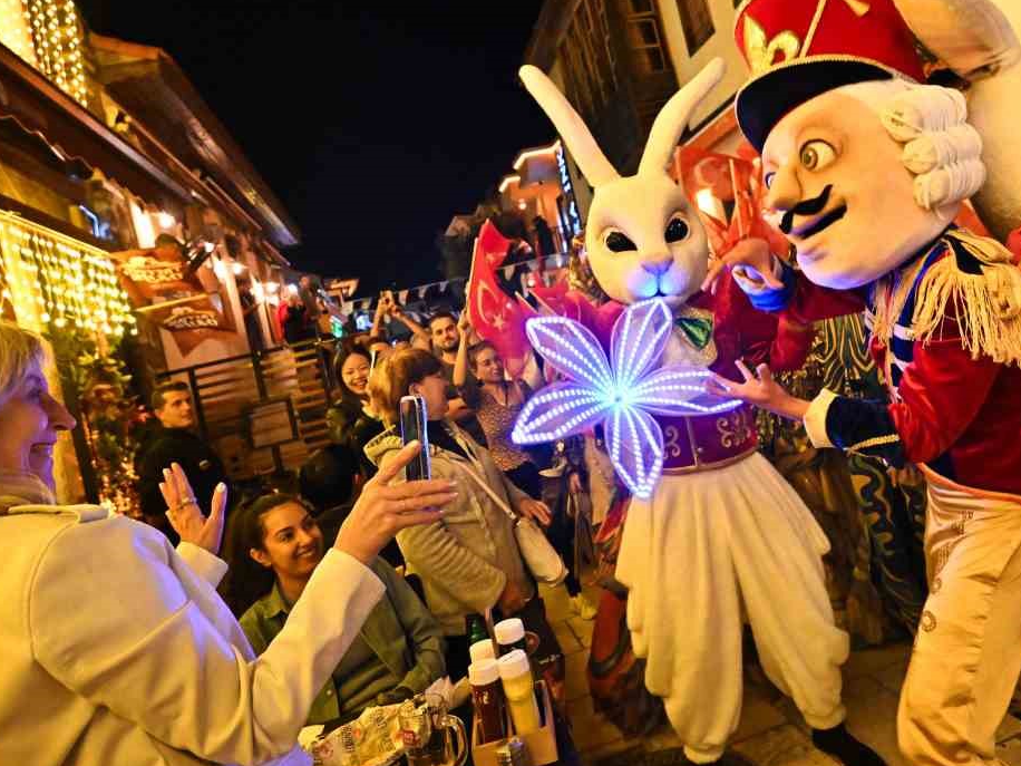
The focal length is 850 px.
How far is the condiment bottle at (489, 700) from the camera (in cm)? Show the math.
Edges: (482, 659), (494, 743)
Real size: about 25.7 cm
Size in the image = sqrt((494 - 482)^2 + (743 - 659)^2) = 85 px
Distance = focal length * real size / size in the image = 850 * 25.7 / 85 = 257.0 cm
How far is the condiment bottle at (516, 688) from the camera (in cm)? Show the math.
Edges: (510, 651), (531, 734)
Real size: about 26.0 cm
Size in the image = sqrt((531 - 510)^2 + (734 - 651)^2) = 86 px
Distance = focal length * real size / size in the image = 850 * 26.0 / 86 = 257.0 cm
